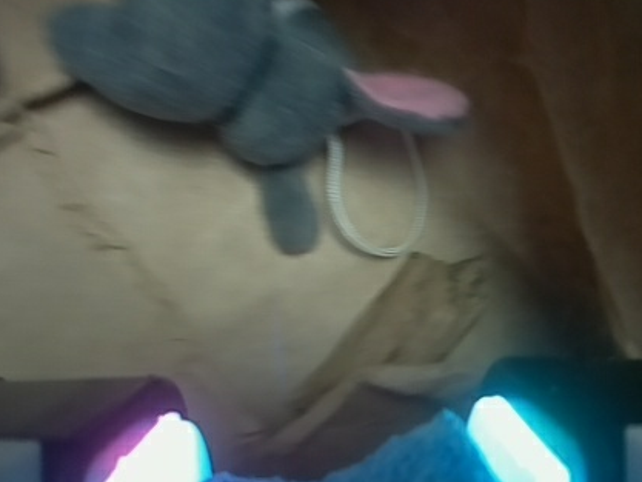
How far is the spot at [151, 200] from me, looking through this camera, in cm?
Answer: 13.7 cm
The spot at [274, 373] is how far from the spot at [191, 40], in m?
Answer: 0.089 m
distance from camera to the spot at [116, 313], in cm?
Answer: 13.5 cm
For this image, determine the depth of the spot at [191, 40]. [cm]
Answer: 9.7 cm
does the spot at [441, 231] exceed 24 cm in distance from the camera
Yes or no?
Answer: No
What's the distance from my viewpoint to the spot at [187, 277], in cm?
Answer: 13.8 cm
